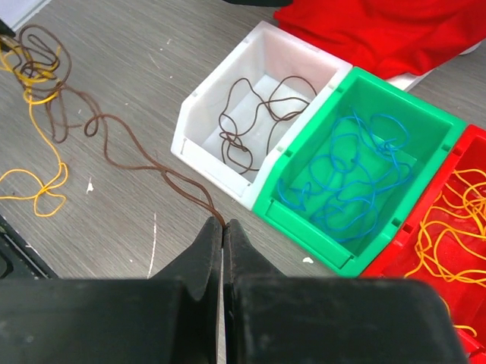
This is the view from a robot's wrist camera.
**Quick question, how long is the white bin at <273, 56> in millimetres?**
184

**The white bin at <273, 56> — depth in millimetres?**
400

